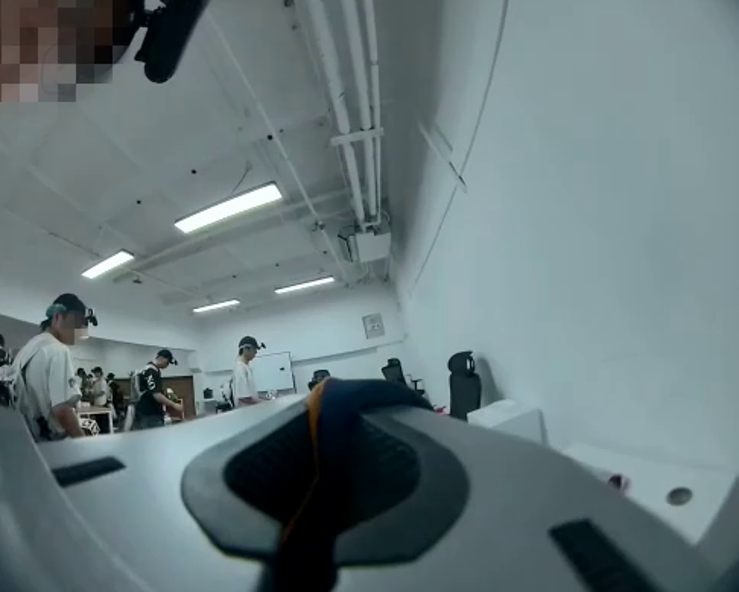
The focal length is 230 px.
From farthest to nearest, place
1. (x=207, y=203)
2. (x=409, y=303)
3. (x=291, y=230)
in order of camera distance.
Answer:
(x=409, y=303) > (x=291, y=230) > (x=207, y=203)

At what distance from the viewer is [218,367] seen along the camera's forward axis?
480.1 cm

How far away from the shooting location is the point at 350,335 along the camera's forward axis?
5.007 m

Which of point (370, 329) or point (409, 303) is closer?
point (409, 303)

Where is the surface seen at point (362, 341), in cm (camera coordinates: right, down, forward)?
(-13.9, 99.9, 498.8)

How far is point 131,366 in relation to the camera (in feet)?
11.302

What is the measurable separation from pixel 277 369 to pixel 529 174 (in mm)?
5375

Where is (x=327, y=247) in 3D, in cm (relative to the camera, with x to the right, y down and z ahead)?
(-79.1, -93.6, 426.2)

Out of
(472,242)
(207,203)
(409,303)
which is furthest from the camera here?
(409,303)

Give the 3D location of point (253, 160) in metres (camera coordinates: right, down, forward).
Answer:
(-1.319, -1.591, 2.183)

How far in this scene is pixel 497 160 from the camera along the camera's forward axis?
889 mm

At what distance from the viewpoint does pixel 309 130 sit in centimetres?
207.7

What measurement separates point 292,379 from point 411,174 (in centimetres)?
467.2

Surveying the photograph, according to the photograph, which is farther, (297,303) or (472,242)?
(297,303)

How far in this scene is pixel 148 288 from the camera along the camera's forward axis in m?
3.783

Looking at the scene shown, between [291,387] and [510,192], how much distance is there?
523.6 centimetres

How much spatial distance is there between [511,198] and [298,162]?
244.0 cm

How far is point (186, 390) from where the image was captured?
4825 millimetres

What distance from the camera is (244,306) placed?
497.0cm

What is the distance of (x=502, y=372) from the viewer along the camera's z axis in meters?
1.346

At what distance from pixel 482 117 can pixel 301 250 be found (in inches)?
147.59

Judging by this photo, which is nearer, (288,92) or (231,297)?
(288,92)

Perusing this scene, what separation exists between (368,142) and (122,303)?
5.769m
